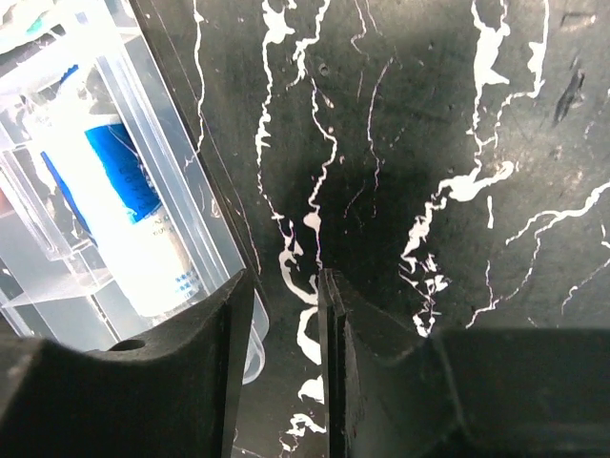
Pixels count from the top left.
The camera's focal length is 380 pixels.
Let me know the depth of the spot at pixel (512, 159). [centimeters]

The spot at pixel (512, 159) sits about 11.5 cm away.

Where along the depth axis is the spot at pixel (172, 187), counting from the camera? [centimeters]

15.3 cm, roughly.

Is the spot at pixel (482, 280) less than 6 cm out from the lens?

no

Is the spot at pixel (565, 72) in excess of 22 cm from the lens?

no

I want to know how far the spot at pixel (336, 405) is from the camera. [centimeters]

The depth is 9.0 cm.

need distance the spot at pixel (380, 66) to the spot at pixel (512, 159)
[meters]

0.050 m or so.

